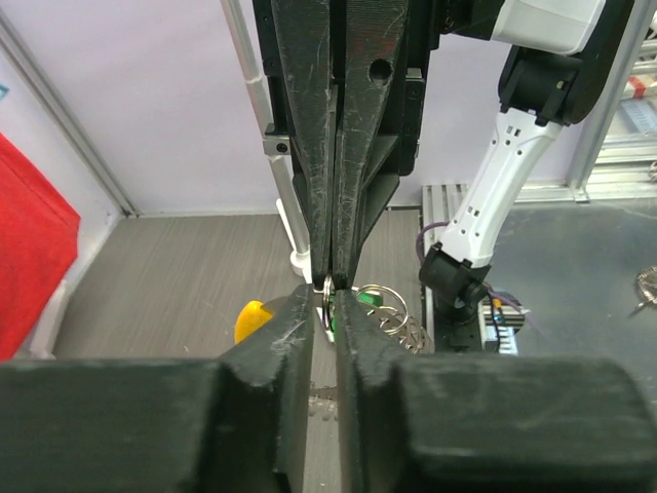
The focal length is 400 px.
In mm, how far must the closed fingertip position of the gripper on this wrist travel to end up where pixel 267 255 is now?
656

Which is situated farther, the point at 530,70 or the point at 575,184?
the point at 575,184

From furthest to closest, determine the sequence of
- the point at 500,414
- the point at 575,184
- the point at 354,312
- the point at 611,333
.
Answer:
the point at 575,184
the point at 611,333
the point at 354,312
the point at 500,414

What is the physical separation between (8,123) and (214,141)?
35.6 centimetres

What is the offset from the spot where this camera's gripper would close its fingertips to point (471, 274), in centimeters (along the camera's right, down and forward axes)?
(18.9, 1.8, 37.4)

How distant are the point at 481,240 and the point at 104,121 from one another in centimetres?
76.5

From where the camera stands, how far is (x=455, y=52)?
63.9 centimetres

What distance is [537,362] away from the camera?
1.41 inches

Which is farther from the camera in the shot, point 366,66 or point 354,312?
point 366,66

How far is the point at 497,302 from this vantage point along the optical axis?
2.088 ft

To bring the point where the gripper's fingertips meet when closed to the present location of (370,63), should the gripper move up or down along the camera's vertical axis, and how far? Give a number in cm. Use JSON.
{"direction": "up", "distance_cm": 8.3}

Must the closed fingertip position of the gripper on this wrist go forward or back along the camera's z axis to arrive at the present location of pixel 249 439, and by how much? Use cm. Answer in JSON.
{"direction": "back", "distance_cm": 10.0}

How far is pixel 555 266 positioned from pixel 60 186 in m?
0.959

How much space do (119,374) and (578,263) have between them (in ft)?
2.514

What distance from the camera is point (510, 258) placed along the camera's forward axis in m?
0.694

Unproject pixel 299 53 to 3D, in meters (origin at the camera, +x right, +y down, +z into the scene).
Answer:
(-0.011, -0.070, 0.143)

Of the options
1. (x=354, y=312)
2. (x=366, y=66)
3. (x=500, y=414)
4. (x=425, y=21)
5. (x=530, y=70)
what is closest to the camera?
(x=500, y=414)

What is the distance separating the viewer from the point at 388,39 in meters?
0.139

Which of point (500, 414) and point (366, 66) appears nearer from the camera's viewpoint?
point (500, 414)

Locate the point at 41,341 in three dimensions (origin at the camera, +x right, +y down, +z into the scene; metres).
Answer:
(-0.511, 0.166, 0.707)

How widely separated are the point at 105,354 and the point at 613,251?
0.890m

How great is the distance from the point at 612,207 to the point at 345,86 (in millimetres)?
781

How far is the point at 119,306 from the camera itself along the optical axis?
0.767 meters

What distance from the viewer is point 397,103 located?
0.166 m

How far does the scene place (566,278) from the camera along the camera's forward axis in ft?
2.128

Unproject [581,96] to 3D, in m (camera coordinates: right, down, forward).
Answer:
(0.259, -0.156, 0.407)

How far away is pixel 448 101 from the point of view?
0.699m
